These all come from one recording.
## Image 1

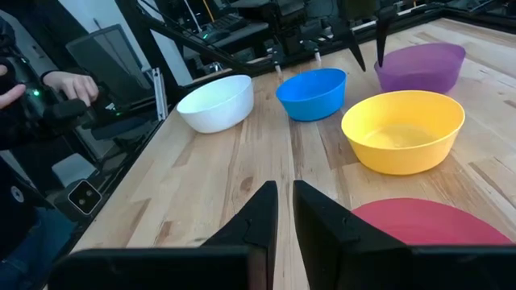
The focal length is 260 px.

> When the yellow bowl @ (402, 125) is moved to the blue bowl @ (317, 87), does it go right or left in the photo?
left
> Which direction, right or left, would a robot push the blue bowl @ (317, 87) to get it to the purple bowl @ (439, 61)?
right
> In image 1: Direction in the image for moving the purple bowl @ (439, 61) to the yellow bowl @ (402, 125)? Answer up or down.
down
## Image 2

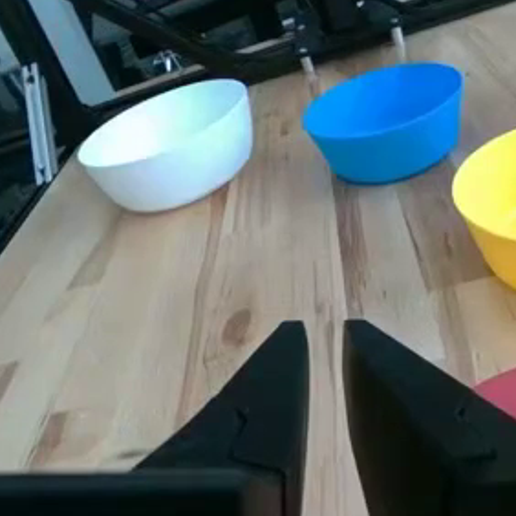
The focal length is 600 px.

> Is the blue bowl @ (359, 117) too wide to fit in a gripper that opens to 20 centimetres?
no
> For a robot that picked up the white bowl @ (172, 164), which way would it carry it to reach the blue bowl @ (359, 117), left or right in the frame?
right
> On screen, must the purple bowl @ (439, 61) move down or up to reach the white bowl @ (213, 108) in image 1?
down
